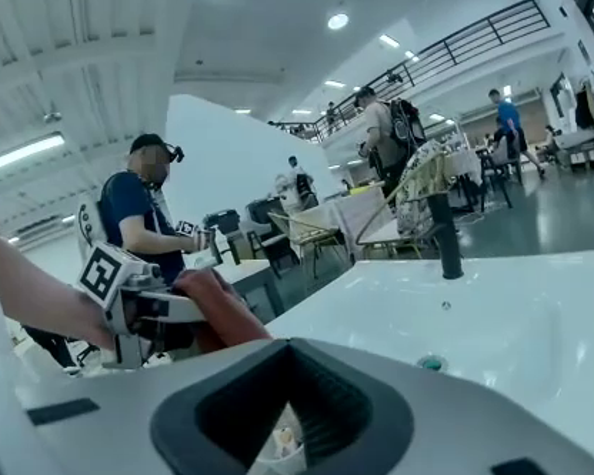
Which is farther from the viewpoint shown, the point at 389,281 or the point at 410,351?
the point at 389,281

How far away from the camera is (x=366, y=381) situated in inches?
2.54

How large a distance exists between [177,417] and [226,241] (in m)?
1.478

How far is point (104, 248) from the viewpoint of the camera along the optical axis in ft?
0.711

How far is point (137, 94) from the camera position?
1927mm

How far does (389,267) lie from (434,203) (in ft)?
0.780

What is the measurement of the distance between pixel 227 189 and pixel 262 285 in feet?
9.111

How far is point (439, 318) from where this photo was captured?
30.2cm

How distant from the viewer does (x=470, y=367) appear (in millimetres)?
196

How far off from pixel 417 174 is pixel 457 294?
0.440 m

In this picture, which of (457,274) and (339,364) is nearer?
(339,364)

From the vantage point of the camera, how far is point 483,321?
0.247m

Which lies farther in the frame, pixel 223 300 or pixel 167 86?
pixel 167 86

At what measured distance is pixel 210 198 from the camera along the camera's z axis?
3.311m

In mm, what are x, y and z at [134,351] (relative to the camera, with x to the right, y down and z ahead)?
(-204, 144, 215)

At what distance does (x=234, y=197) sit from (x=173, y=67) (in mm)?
2181

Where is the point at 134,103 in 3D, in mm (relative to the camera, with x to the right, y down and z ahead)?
(-2010, -1681, 2055)

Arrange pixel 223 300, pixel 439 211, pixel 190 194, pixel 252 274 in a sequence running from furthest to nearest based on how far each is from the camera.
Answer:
pixel 190 194
pixel 252 274
pixel 439 211
pixel 223 300

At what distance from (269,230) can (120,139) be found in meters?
2.801

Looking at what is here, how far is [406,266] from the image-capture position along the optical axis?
52.4 cm

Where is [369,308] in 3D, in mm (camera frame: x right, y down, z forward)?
(147, 145, 417)

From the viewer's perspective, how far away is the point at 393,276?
505 mm

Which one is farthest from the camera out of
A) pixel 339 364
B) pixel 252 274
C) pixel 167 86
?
pixel 167 86
